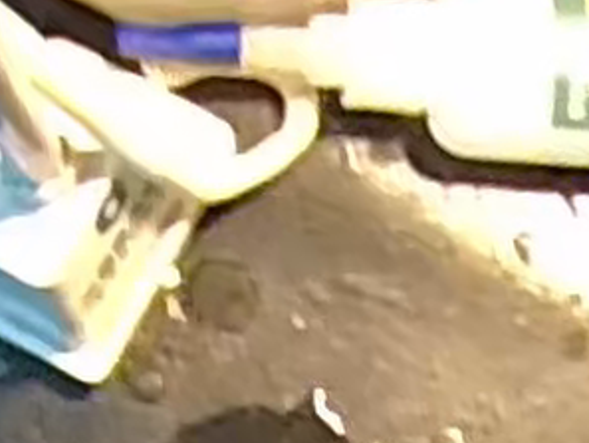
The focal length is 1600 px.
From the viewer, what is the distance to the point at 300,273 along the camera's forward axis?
12.85 inches

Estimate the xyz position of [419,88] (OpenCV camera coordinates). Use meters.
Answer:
(0.025, -0.026, 0.322)

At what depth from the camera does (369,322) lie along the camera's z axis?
12.81 inches

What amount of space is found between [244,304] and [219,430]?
26mm

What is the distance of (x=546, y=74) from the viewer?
1.033 feet

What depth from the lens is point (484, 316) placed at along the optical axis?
0.327 metres

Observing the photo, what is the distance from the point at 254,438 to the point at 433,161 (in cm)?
6.7

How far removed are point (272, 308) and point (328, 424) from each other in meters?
0.026

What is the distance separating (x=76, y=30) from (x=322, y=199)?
6.1cm

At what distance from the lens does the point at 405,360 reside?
0.325m

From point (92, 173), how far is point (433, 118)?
75mm

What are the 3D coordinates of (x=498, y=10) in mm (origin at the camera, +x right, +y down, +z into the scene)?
(40, -41, 319)

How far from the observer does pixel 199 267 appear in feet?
1.075

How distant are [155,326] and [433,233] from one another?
0.060 metres

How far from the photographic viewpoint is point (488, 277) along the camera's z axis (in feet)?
1.084

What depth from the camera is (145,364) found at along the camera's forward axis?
0.323 meters

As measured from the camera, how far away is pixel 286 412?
0.322m

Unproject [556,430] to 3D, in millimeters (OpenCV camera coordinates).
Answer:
(53, 42, 322)
